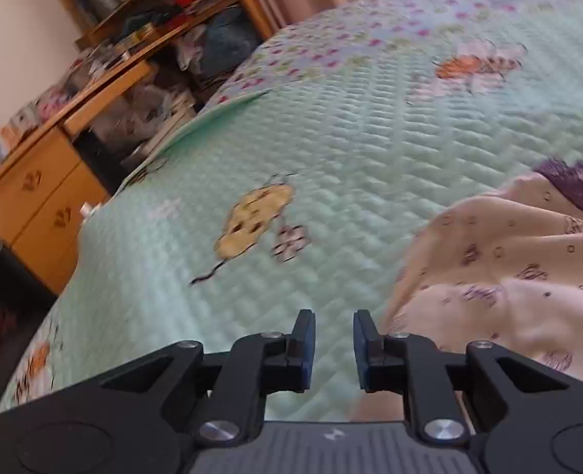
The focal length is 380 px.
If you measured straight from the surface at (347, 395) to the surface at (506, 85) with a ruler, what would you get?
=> about 345mm
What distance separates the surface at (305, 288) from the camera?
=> about 264mm
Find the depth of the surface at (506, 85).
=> about 335mm
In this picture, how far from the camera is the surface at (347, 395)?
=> about 190mm
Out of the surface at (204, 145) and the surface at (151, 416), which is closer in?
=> the surface at (151, 416)
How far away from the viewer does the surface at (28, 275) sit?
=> about 801mm
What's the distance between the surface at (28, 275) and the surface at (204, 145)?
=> about 610mm
